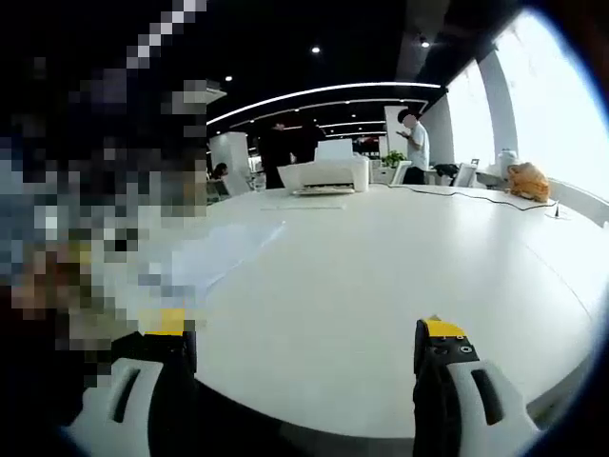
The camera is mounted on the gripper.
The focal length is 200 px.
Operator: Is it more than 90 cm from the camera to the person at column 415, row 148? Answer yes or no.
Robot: yes
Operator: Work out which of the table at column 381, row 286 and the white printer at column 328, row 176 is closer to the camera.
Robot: table
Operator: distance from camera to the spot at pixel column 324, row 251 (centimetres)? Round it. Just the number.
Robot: 32
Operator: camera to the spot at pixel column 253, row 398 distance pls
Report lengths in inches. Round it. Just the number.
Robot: 4
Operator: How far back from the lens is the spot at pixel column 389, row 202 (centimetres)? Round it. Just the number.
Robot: 63
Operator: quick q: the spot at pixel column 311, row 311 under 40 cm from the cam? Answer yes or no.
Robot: yes
